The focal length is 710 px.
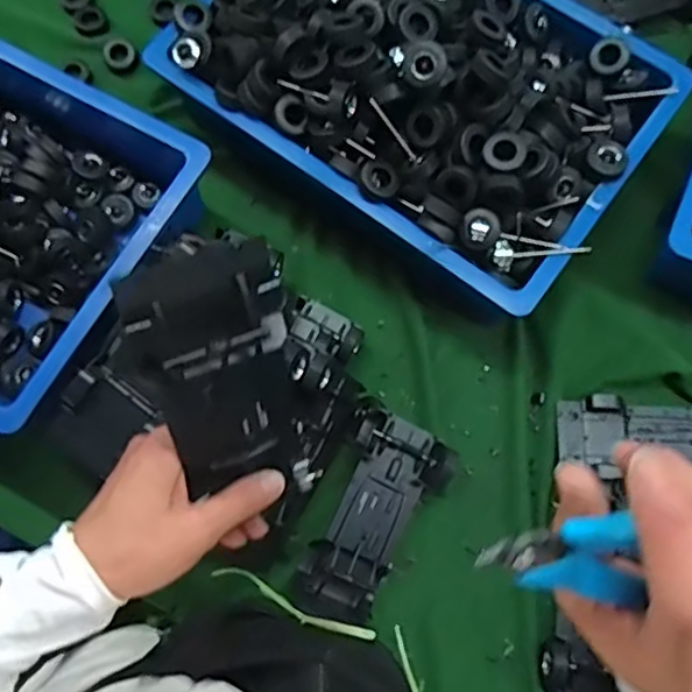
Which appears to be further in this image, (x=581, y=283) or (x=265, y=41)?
(x=581, y=283)

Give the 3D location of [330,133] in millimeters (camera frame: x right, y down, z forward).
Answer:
(-15, -198, 659)

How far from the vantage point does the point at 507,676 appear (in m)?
0.64

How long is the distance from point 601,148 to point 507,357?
221 mm

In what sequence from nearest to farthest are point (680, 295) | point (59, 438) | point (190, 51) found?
point (59, 438), point (190, 51), point (680, 295)

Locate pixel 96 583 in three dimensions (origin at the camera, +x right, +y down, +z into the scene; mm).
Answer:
(-126, 119, 356)

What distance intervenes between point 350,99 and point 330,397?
0.27m

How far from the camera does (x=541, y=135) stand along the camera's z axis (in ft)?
2.17

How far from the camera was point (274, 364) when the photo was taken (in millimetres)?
377

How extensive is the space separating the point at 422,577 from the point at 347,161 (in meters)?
0.40

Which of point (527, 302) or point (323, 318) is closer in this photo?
point (527, 302)

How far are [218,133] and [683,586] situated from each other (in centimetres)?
71.2

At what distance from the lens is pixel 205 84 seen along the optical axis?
0.69m

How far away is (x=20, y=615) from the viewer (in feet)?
1.12

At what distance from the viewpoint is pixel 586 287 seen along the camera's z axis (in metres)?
0.77

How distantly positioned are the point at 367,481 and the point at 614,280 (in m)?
0.36

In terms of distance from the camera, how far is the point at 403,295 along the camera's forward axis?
0.76 m

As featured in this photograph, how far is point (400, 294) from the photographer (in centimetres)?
76.2

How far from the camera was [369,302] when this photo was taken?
0.75 m

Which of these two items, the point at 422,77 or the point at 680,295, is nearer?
the point at 422,77

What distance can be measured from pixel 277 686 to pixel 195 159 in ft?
1.51

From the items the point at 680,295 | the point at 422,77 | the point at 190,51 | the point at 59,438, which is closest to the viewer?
the point at 59,438

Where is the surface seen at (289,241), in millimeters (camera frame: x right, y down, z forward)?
(-61, -113, 765)
